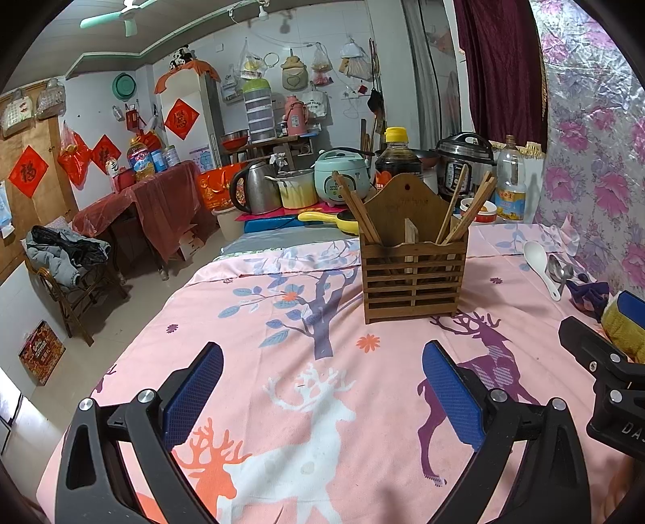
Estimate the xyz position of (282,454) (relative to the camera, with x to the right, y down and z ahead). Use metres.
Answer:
(-0.039, 0.169, 0.186)

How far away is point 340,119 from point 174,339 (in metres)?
2.36

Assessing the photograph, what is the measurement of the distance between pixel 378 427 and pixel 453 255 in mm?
231

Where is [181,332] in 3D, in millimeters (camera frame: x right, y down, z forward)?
(-243, 100, 365)

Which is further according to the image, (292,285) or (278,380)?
(292,285)

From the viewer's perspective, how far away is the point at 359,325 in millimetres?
346

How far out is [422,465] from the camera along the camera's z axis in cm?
15.9

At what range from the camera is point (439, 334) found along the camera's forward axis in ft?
1.00

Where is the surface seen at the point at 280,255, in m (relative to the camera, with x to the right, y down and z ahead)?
(-0.103, -0.045, 0.589)

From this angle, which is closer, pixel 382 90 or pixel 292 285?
pixel 292 285

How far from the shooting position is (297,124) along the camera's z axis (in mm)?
1796

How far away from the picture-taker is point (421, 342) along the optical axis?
0.980 ft

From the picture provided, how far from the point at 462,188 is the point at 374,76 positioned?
175.0 centimetres

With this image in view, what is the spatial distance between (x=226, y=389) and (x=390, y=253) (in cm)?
26.2

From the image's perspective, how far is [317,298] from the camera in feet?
1.34

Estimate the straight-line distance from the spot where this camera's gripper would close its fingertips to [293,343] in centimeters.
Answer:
20.5

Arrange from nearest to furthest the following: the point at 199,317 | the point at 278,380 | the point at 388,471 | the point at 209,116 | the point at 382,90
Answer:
the point at 388,471 < the point at 278,380 < the point at 199,317 < the point at 382,90 < the point at 209,116

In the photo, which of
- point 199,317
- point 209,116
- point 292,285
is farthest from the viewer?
point 209,116

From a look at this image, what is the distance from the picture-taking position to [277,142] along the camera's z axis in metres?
1.86

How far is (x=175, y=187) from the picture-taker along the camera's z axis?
157.1cm

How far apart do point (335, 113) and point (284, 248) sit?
2022mm

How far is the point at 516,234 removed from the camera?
51.5cm

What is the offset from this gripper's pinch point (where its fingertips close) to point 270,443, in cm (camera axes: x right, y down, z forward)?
(-5.2, 13.0, 6.6)

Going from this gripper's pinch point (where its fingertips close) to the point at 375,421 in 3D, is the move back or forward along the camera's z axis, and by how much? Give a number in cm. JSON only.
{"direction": "forward", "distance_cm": 8.1}

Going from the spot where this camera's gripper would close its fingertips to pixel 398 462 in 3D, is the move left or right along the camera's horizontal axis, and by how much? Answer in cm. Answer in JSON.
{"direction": "right", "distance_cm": 6.7}

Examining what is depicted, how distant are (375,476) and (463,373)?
16.2 cm

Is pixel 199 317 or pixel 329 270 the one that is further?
pixel 329 270
